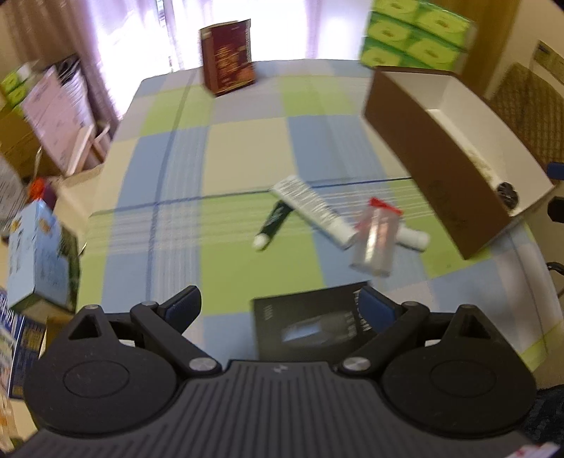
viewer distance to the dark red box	434 millimetres
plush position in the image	Not visible
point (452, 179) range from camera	307 millimetres
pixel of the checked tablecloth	(246, 148)
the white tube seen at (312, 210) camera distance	346 millimetres
